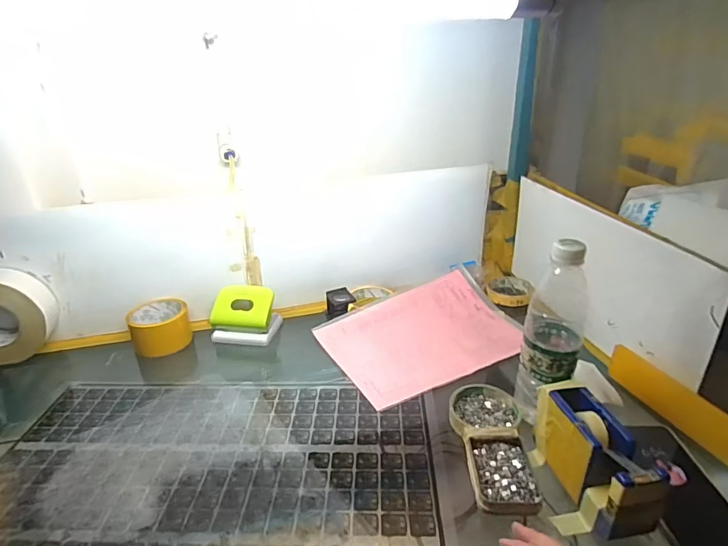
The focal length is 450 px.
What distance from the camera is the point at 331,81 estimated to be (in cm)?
92.0

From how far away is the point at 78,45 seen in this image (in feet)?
2.547

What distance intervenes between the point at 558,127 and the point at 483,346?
0.591 meters

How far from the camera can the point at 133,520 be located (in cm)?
44.5

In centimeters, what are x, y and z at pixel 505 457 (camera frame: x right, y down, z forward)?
(15.5, 20.2, 49.7)

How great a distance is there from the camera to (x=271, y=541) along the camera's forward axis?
16.62 inches

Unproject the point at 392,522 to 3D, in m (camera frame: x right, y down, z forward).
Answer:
(0.028, 0.243, 0.439)

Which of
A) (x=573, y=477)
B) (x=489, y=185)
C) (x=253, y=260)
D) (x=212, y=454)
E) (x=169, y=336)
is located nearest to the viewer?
(x=573, y=477)

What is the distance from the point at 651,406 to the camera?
583 mm

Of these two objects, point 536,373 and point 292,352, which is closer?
point 536,373

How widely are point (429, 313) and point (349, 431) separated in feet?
1.000

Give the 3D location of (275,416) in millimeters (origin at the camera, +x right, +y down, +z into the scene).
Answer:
(-114, 185, 576)

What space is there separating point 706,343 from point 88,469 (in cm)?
72.2

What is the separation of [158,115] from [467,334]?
67.7cm

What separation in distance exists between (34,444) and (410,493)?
0.454 meters

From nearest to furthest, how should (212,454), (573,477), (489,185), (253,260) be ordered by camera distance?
(573,477), (212,454), (253,260), (489,185)

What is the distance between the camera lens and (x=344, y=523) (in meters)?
0.436

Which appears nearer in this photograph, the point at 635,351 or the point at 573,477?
the point at 573,477

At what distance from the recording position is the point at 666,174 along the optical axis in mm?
742

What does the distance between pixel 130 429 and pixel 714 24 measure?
95.2cm

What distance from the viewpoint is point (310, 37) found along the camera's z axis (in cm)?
89.8

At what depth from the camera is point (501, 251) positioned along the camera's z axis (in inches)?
36.93

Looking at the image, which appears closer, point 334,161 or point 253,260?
point 253,260
